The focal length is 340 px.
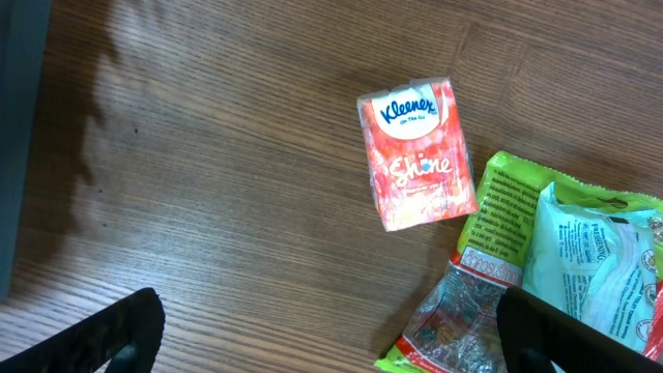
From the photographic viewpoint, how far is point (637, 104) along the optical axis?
0.21 metres

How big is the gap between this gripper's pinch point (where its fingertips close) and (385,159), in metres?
0.10

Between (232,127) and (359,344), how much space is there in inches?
6.80

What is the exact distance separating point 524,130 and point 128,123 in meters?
0.24

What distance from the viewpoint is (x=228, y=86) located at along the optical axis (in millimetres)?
198

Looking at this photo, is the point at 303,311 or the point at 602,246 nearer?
the point at 602,246

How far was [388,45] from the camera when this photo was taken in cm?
19.5

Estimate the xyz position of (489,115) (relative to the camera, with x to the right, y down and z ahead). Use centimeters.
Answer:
(9.6, -4.4, 20.6)

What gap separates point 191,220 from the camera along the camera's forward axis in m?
0.22

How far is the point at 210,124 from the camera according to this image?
202 millimetres

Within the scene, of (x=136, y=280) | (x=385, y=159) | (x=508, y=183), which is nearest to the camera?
(x=385, y=159)

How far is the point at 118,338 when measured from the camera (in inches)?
3.01

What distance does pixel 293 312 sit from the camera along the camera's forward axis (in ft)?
0.76

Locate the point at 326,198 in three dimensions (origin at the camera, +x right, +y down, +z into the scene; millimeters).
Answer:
(-4, 7, 215)

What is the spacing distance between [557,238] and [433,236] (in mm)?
69

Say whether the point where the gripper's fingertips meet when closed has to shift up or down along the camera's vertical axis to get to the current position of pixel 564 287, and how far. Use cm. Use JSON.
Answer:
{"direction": "down", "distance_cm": 2.2}

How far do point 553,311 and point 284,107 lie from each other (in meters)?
0.17

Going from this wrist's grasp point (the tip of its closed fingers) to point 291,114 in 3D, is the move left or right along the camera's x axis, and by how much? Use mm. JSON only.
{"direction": "left", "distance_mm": 24}

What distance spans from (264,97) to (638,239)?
22.7 centimetres

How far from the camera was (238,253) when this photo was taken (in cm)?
22.2

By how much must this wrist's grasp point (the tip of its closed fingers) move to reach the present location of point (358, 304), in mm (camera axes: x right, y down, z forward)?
(19, 47, 137)

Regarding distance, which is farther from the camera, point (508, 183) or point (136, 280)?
point (136, 280)

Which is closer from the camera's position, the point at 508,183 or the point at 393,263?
the point at 508,183

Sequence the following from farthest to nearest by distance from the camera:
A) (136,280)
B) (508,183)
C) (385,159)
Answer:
(136,280) > (508,183) > (385,159)

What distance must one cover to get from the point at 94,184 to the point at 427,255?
0.22m

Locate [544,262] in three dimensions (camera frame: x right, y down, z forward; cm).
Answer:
(12.1, 4.3, 19.1)

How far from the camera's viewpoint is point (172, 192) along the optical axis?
0.21m
